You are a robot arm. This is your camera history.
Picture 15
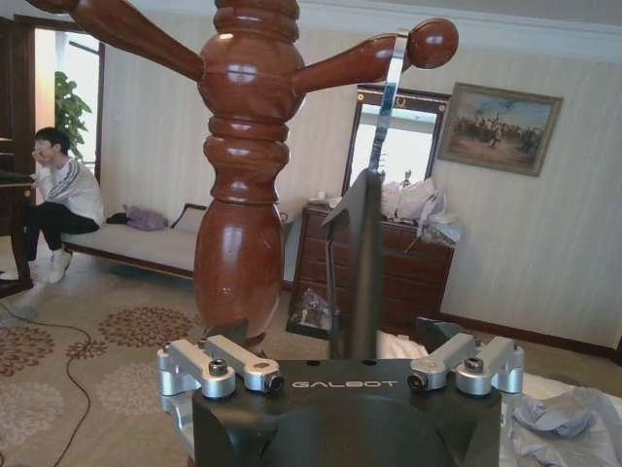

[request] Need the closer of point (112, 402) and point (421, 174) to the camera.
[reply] point (112, 402)
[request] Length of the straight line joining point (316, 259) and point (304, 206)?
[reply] 0.44 m
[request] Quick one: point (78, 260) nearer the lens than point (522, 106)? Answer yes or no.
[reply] no
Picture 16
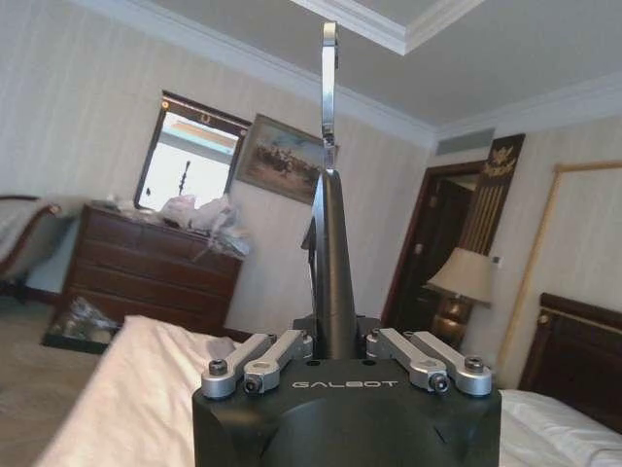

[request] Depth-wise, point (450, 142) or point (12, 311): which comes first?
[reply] point (12, 311)
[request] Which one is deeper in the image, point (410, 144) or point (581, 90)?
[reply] point (410, 144)
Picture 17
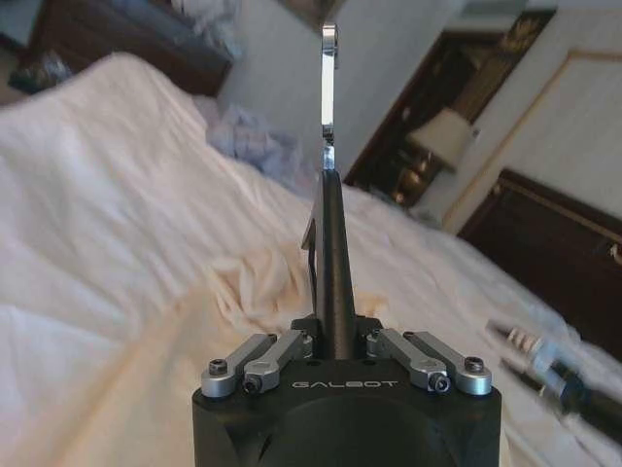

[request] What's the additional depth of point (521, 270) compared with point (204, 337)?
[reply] 1.72 m
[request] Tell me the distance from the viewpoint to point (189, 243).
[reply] 0.50 m
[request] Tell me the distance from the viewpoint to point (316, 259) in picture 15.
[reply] 3.02 m
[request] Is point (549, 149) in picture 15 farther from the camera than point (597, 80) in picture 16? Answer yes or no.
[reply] yes
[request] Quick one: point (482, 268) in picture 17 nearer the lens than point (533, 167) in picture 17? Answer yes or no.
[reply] yes
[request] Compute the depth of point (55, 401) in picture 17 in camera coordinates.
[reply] 0.23 m
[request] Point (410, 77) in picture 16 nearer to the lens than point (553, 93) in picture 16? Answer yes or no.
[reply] no
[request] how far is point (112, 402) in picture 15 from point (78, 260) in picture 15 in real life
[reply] 2.09 m
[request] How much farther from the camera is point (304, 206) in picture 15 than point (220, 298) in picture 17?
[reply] 2.60 m
